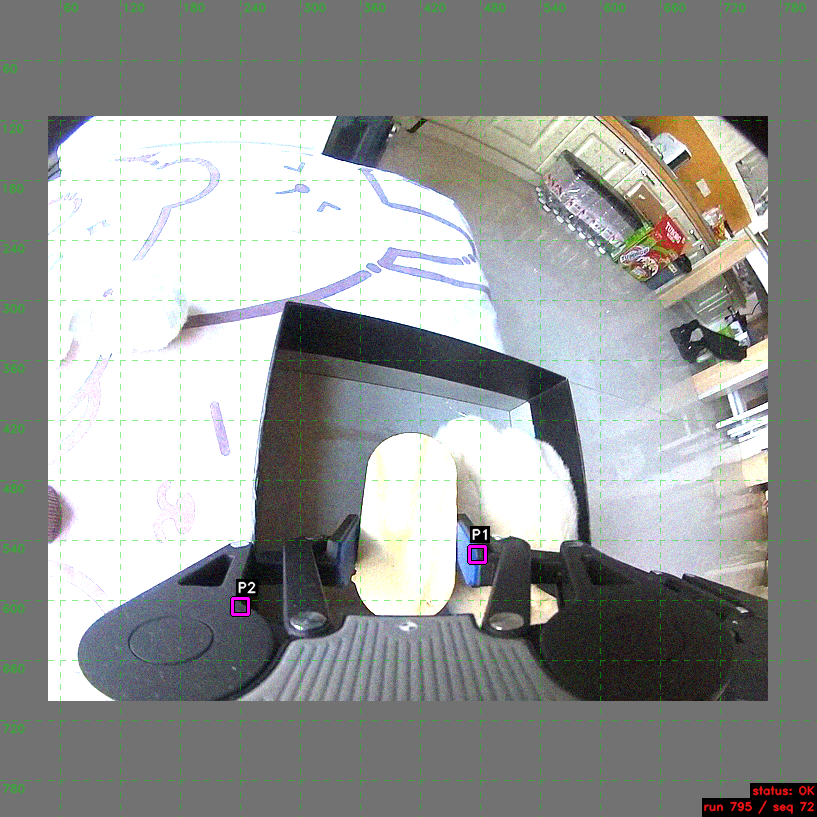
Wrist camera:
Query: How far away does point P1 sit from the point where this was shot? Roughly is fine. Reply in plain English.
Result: About 0.11m.
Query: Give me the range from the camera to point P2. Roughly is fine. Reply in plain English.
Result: 0.06m or so.
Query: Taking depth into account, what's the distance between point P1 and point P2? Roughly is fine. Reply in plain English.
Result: Looks like 0.08m.
